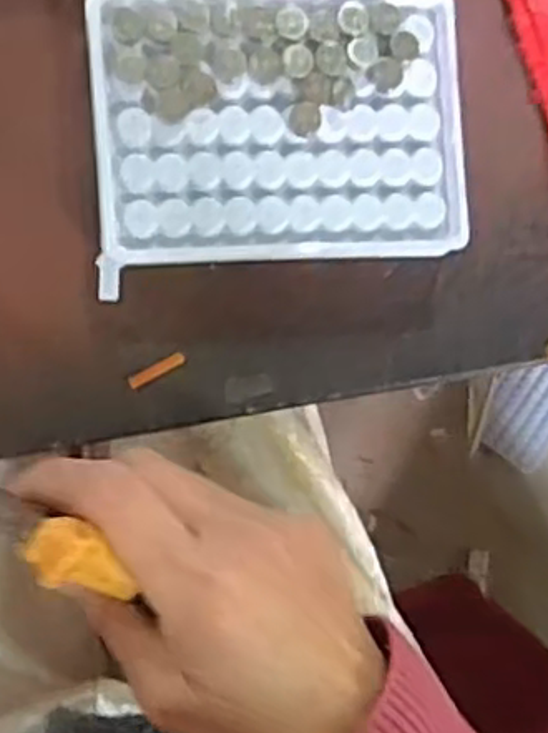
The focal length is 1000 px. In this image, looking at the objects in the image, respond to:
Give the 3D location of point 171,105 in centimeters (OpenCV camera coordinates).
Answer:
(-3.6, -8.9, 36.8)

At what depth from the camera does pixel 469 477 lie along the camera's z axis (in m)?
1.139

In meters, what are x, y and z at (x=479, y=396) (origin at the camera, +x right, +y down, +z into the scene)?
(0.229, 0.037, 1.130)

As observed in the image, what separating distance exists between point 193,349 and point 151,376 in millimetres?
19

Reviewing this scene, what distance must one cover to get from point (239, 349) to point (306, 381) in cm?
2.8

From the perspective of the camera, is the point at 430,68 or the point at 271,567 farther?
the point at 430,68

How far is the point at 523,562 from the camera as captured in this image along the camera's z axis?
1141 millimetres

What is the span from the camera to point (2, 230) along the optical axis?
0.375m

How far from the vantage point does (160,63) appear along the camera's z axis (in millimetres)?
368

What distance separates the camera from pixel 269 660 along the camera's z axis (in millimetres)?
288

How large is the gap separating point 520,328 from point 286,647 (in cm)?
17.2

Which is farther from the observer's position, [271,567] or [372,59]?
[372,59]

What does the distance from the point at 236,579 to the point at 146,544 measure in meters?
0.029

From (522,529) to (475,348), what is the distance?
2.622ft

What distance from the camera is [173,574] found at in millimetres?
283

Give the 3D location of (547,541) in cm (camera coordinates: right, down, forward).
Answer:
(31.4, 20.2, 114.1)

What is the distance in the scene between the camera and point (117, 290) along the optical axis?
1.237 ft

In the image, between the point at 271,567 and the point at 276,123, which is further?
the point at 276,123

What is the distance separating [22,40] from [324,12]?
4.32 inches

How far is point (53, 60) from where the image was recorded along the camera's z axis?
0.385m

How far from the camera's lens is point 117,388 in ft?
1.224
